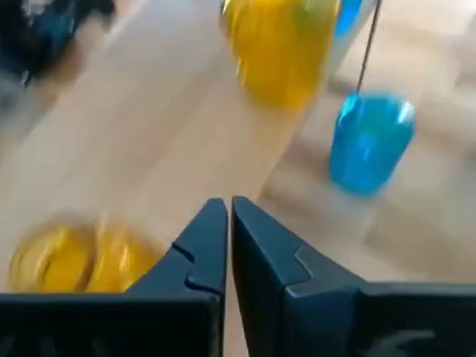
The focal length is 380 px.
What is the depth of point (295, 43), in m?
0.23
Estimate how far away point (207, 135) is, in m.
0.28
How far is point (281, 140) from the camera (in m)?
0.27
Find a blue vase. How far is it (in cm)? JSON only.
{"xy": [374, 125], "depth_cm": 31.3}
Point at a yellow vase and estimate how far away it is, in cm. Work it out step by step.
Position in the image: (282, 0)
Opposite edges: (223, 13), (332, 34)
Size in pixels = √((332 - 223)² + (34 - 13)²) = 111 px
True size ≈ 7.0 cm
Depth = focal length × true size / size in pixels = 380 × 7.0 / 111 = 24.0 cm
